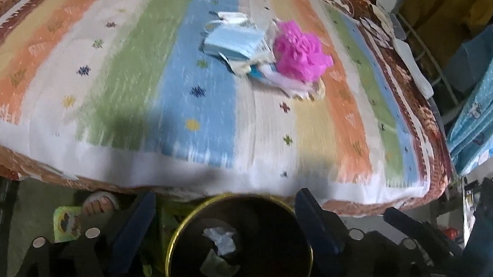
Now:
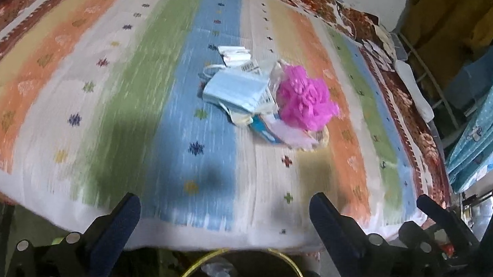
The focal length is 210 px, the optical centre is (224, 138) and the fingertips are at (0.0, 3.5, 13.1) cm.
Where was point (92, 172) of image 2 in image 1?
[98, 114]
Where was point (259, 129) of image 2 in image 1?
[257, 76]
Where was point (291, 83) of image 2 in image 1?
[285, 36]
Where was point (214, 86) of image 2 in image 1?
[214, 37]
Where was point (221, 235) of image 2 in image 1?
[222, 172]
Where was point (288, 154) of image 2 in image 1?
[286, 101]
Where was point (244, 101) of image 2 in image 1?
[242, 48]
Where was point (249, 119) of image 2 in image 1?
[247, 67]
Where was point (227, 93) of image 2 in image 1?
[226, 42]
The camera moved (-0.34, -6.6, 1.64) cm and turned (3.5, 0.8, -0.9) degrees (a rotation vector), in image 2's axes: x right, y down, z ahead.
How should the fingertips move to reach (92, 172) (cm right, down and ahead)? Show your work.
Same point in image 1: (98, 114)
Lens distortion: too large to triangulate
Estimated depth ≈ 22.9 cm
Right of the camera ≈ -17.0 cm
Down from the camera ≈ 4.5 cm
Offset = (right, down, depth) − fingertips = (-17.0, 4.5, 22.9) − (0.0, 3.5, 13.1) = (-17.0, 1.0, 9.8) cm
Between the fingers? no
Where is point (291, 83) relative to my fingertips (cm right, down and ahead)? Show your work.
Same point in image 1: (285, 36)
Lens distortion: too large to triangulate
Estimated depth ≈ 30.5 cm
Right of the camera ≈ 10.4 cm
Down from the camera ≈ -8.4 cm
Offset = (right, down, depth) − fingertips = (10.4, -8.4, 30.5) − (0.0, 3.5, 13.1) = (10.4, -11.9, 17.4) cm
Between the fingers? no
